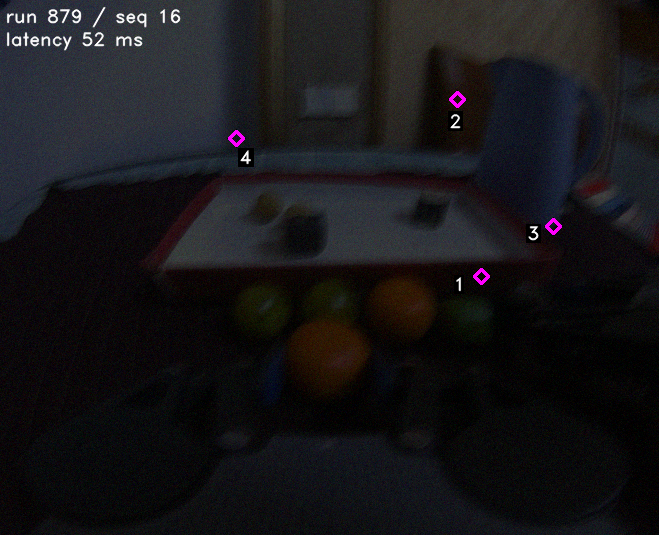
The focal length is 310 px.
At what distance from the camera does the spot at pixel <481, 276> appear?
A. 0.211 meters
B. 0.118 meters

A. 0.211 meters

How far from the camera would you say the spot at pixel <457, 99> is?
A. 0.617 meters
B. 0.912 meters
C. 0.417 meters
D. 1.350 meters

B. 0.912 meters

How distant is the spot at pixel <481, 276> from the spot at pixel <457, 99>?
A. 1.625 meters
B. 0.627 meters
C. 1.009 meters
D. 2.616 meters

C. 1.009 meters

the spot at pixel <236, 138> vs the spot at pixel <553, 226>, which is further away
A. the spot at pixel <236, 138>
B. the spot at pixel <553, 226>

A. the spot at pixel <236, 138>

